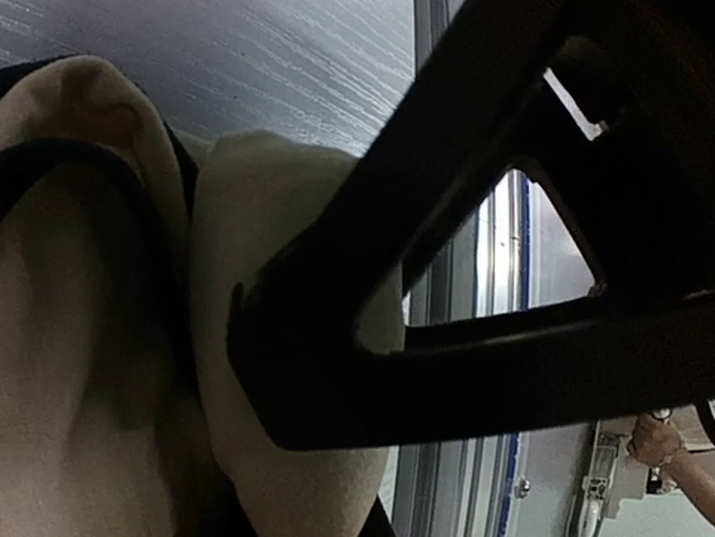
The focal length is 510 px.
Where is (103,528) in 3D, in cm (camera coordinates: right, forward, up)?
(-3.8, 6.5, -4.1)

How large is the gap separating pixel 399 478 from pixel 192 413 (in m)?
0.11

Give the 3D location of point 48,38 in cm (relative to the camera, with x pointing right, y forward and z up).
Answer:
(-4.6, 6.1, 3.5)

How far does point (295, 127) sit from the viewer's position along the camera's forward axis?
0.11 metres

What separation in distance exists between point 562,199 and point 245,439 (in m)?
0.08

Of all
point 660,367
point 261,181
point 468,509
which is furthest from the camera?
point 468,509

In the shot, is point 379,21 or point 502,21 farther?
point 379,21

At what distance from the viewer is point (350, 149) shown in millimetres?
132

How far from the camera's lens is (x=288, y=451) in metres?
0.06

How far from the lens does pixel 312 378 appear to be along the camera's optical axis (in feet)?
0.18

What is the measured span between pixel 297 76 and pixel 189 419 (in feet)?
0.26

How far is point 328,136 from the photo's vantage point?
0.403 feet

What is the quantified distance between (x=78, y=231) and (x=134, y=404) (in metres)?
0.03

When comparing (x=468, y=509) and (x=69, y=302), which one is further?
(x=468, y=509)

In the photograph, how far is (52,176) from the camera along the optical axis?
6.0 centimetres

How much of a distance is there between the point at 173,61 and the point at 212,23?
14 millimetres

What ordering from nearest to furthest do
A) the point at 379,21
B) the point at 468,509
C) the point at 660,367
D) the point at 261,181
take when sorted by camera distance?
the point at 660,367
the point at 261,181
the point at 379,21
the point at 468,509

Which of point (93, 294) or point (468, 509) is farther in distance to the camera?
point (468, 509)

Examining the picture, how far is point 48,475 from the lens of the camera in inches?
2.28

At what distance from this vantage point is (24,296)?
57 mm

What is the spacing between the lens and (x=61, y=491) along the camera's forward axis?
60 mm

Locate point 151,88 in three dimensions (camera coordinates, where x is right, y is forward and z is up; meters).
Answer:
(-0.035, 0.079, 0.031)

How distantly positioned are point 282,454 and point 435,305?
12.8 centimetres
